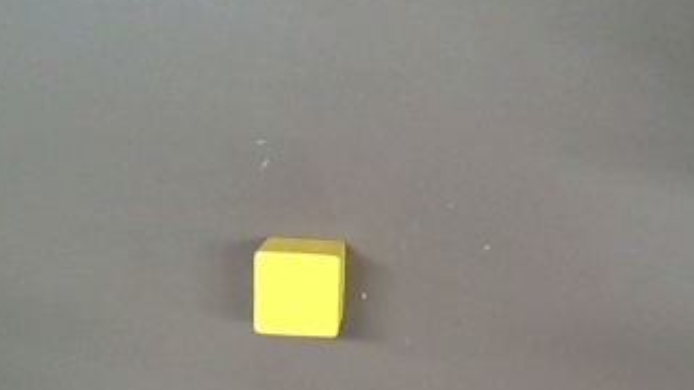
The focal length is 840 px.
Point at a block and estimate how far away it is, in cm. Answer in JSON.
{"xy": [302, 274], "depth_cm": 48.3}
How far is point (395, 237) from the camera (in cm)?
52.7
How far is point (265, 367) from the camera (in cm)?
55.1
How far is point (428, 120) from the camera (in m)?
0.508
